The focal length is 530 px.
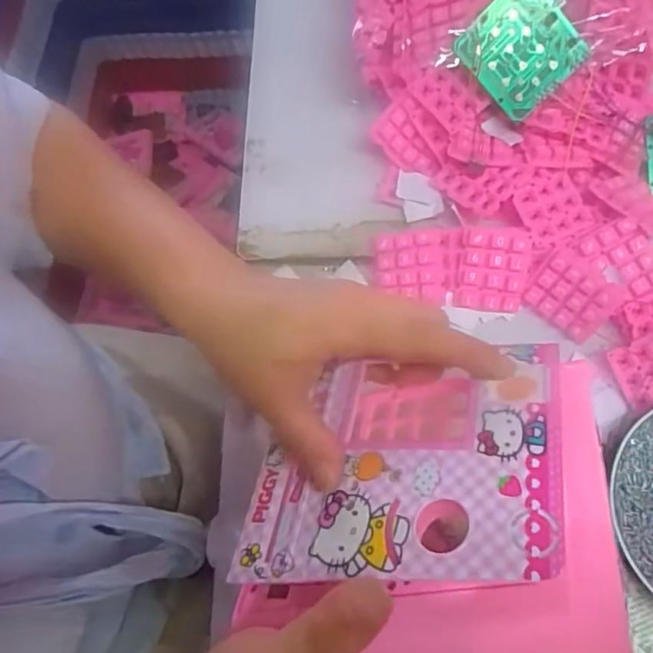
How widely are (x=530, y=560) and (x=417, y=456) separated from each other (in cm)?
6.1

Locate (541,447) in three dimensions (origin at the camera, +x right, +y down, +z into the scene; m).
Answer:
(0.089, 0.049, 0.204)

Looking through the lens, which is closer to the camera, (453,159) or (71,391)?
(71,391)

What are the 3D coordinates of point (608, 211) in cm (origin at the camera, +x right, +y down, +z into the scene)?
(21.4, -8.6, 37.0)

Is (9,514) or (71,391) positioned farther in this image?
(71,391)

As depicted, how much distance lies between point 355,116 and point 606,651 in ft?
1.299

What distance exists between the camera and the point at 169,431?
43.9 cm

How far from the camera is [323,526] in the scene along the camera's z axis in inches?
8.82

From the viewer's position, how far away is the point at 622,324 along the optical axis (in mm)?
349

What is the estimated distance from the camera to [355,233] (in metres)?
0.405

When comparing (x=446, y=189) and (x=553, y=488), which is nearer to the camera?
(x=553, y=488)

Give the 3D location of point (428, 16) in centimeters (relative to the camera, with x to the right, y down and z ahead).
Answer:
(8.0, -23.1, 38.4)

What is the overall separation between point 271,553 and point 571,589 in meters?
0.123

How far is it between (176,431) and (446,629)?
30.2 cm

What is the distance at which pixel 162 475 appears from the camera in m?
0.418

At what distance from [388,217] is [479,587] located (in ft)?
0.934

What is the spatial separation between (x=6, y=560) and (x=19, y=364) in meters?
0.084

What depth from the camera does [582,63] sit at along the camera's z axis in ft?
1.153

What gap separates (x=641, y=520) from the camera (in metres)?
0.313

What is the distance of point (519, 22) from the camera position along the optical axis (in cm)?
35.0

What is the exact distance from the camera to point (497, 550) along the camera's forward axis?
0.186 m

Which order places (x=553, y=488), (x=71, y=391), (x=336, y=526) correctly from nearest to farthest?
(x=553, y=488), (x=336, y=526), (x=71, y=391)

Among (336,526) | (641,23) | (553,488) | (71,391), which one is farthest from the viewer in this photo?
(641,23)
